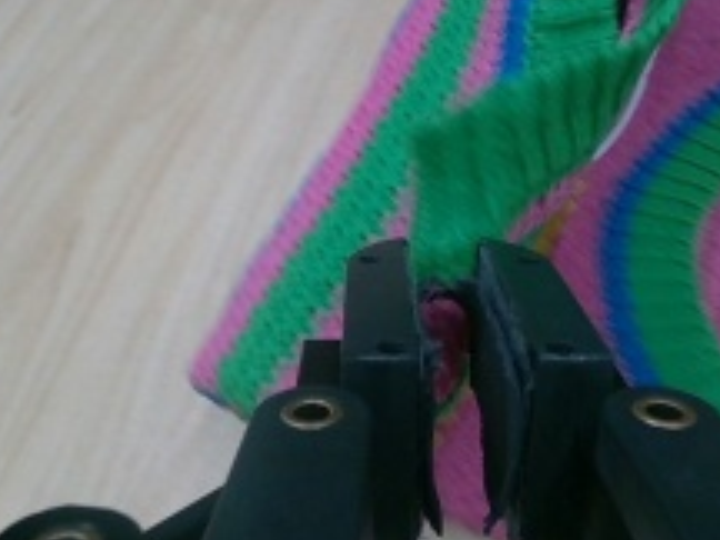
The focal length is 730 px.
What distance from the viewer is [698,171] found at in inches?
7.04

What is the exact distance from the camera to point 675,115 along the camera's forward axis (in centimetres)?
18.8

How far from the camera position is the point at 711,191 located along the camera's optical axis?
175 millimetres

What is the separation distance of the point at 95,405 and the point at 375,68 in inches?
5.35

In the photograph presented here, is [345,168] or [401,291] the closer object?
[401,291]

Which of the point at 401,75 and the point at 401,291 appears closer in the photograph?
the point at 401,291

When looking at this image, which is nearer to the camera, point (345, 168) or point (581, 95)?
point (581, 95)

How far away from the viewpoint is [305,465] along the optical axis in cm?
6.8

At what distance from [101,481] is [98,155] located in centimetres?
12.1

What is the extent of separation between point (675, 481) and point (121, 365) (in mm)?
173

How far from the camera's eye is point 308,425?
0.074 meters

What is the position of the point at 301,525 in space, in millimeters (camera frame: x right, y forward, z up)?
(-5, 60, -21)

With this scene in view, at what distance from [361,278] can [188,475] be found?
0.102 meters

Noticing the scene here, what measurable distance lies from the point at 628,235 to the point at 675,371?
3.7cm

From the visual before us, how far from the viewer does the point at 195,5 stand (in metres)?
0.291

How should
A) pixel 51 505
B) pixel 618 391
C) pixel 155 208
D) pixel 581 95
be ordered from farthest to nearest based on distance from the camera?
1. pixel 155 208
2. pixel 51 505
3. pixel 581 95
4. pixel 618 391

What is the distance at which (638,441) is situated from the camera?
67 millimetres

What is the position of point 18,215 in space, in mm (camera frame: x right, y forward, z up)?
(-117, 254, 19)

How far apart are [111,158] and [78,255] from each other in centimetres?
4.0

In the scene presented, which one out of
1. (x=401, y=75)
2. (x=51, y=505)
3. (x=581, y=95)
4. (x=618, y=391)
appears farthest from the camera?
(x=401, y=75)

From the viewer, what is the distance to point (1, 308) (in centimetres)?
23.2

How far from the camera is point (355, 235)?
187mm

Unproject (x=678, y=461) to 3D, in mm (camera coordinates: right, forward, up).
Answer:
(29, 64, -18)
